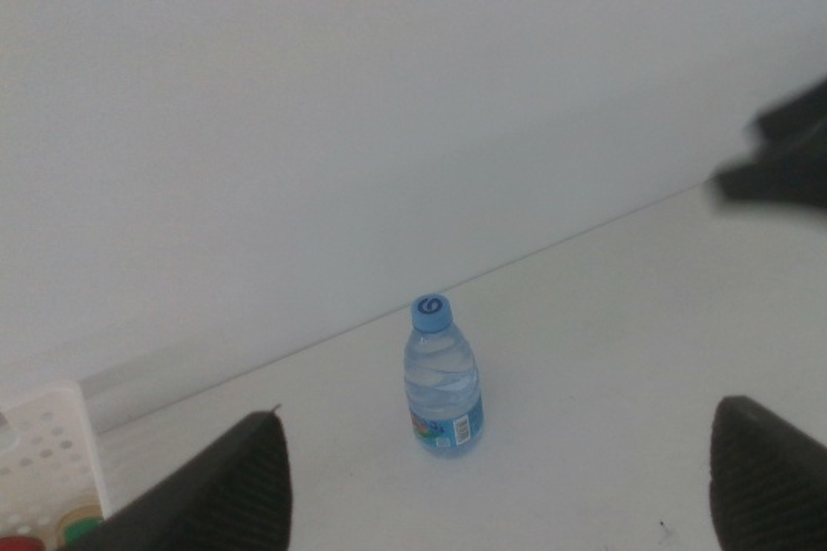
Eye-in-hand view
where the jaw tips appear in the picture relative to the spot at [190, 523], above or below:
above
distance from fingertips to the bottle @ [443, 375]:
443 millimeters
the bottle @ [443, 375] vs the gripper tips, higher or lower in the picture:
higher
